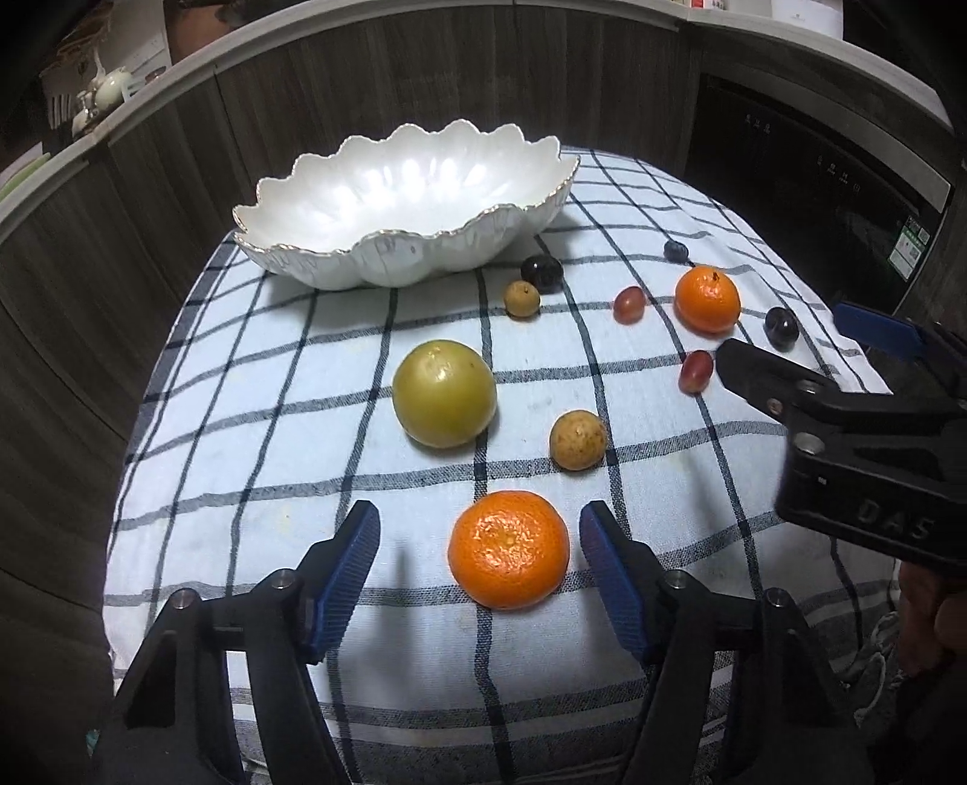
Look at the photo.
0.1m wide hole, the yellow-green fruit at column 445, row 390 pass or not
A) No
B) Yes
Answer: B)
As seen in the photo, which lies farther from the camera: the dimpled orange mandarin at column 508, row 552 or the white bowl?
A) the dimpled orange mandarin
B) the white bowl
Answer: B)
Which is the more distant of the yellow-green fruit at column 445, row 390 and the checked cloth?
A) the checked cloth
B) the yellow-green fruit
Answer: A)
